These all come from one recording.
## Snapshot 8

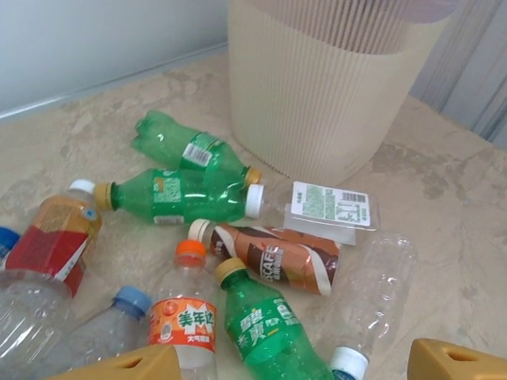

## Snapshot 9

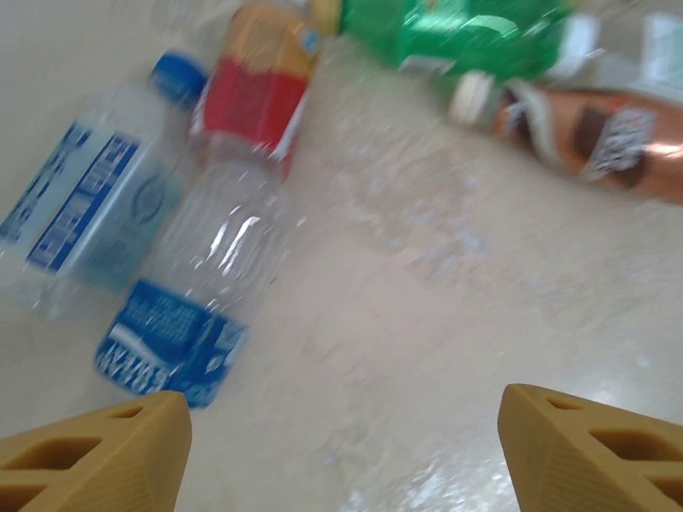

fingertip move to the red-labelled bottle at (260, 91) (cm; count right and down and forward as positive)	-4.3, -5.3, 16.7
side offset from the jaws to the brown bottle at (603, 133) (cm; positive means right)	15.3
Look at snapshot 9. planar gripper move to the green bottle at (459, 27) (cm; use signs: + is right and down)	7.1, -8.5
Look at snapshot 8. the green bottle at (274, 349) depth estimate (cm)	30.2
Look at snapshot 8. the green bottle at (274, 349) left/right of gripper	left
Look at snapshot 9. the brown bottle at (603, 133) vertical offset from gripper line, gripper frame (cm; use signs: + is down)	-2.9
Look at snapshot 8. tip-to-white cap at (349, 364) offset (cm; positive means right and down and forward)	5.1, 17.6, 16.1
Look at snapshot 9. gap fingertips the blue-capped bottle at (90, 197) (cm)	17.5
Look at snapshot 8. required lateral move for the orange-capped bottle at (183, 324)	left
